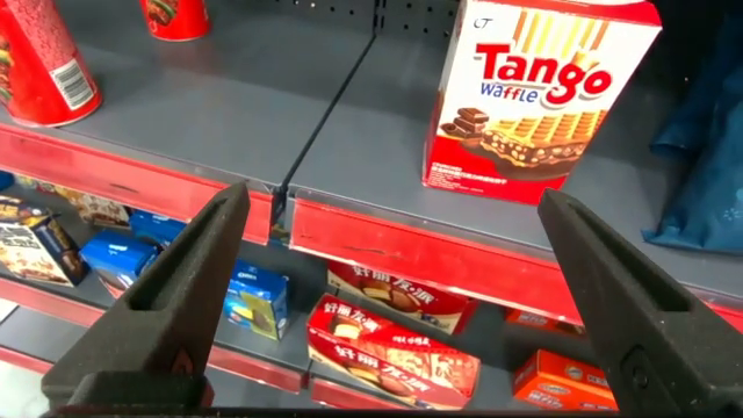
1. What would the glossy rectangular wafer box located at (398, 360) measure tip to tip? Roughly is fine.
~24 cm
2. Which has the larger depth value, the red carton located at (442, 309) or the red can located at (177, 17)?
the red carton
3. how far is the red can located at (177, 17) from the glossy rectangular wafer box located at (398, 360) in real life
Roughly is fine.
~50 cm
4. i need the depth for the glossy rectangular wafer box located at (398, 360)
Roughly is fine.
~51 cm
